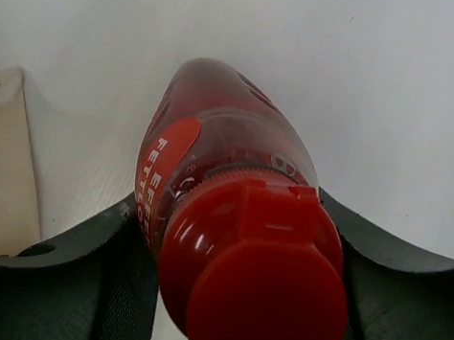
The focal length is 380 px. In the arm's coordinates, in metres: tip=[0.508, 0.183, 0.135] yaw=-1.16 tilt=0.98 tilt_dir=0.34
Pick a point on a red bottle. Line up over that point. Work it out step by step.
Red bottle: at (243, 239)
Spot straight below the gripper: (230, 178)
Gap right in the image: about -0.006 m, ignoring height (the point only appears right of the landing spot because of the viewpoint)
Gap up in the image: about -0.007 m
Image right, in the arm's axes = (cos(yaw), sin(yaw)) = (cos(-1.16), sin(-1.16)) = (0.399, -0.917)
Image up, in the arm's axes = (-sin(yaw), cos(yaw)) = (0.917, 0.399)
Move = gap right * image right + gap up * image up = -0.006 * (0.399, -0.917) + (-0.007) * (0.917, 0.399) = (-0.009, 0.003) m
Goal = tip + move = (0.508, 0.183) + (-0.009, 0.003) = (0.499, 0.186) m
Length of the move = sqrt((-0.009)^2 + 0.003^2) = 0.009 m
Lined up before the move (within 0.02 m)? 0.009 < 0.02, so yes
